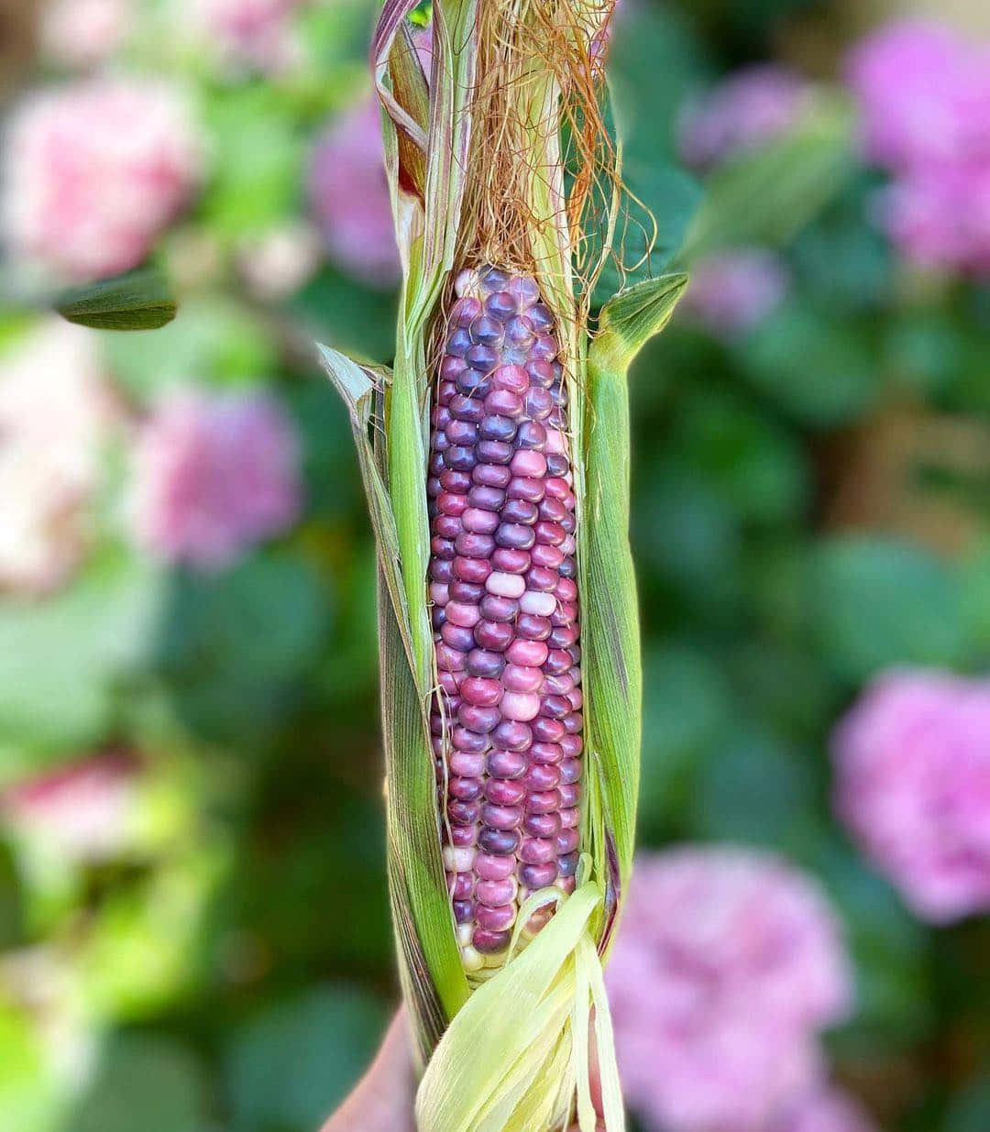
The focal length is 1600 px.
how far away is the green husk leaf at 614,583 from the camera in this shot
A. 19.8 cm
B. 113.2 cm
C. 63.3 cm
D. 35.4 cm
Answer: D
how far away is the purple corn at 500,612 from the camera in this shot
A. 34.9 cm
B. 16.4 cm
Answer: A
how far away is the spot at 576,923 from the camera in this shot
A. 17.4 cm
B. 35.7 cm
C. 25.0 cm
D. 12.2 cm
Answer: B
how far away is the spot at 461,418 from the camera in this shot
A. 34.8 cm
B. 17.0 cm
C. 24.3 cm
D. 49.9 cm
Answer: A
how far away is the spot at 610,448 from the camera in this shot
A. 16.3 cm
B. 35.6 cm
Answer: B
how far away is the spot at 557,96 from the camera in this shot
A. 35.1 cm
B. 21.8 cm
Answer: A
